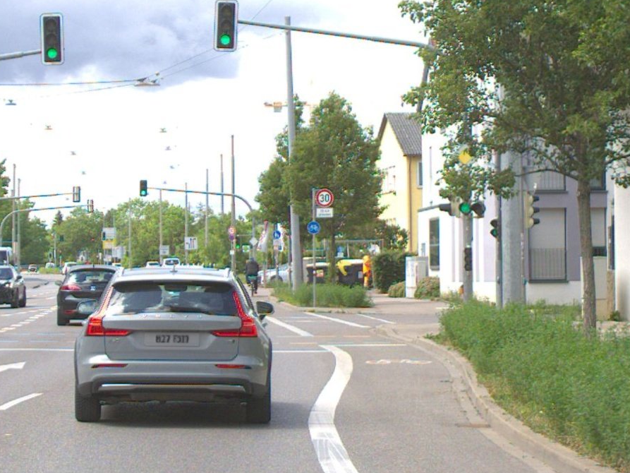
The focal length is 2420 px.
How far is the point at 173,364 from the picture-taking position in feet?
70.5

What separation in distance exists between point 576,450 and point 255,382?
3954 millimetres

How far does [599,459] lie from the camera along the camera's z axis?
1783 cm

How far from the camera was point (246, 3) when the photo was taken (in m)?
47.2

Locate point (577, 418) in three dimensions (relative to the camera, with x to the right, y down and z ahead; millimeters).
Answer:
(2089, 1445, 19424)

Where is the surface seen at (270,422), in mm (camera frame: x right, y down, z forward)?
(-406, 1691, 22138)

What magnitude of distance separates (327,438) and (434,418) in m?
3.50

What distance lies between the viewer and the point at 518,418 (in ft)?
73.9

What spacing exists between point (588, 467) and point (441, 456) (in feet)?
7.14

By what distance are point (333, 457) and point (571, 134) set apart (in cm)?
1109

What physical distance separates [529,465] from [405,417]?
6.03 metres

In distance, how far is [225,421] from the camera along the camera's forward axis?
23.4 m

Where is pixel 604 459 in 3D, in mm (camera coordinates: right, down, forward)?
(2108, 1609, 17728)

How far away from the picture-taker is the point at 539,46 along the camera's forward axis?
30.0m

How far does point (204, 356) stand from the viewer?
21.5 meters

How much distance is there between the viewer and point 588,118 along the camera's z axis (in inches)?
1165

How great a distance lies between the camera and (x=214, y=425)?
2266cm
